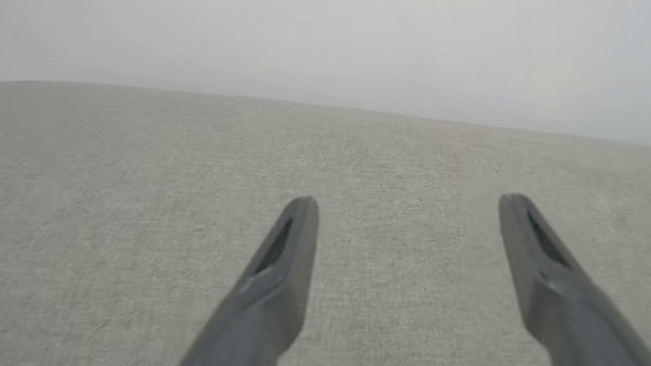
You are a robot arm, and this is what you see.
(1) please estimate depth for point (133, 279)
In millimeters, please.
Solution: 249
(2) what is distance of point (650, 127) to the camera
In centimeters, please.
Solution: 61.9
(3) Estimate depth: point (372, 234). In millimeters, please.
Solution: 278
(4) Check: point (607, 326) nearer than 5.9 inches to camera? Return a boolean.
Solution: true
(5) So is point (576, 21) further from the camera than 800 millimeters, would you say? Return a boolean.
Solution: false
